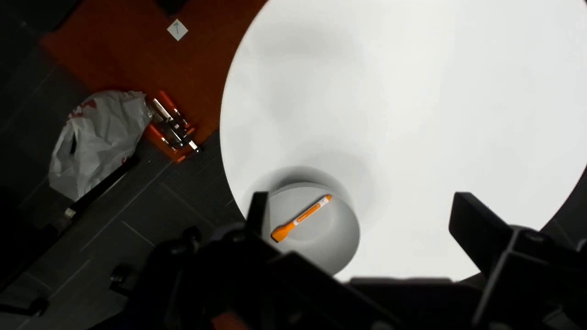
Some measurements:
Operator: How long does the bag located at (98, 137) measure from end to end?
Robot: ~15.7 inches
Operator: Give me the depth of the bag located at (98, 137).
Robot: ~39.5 inches
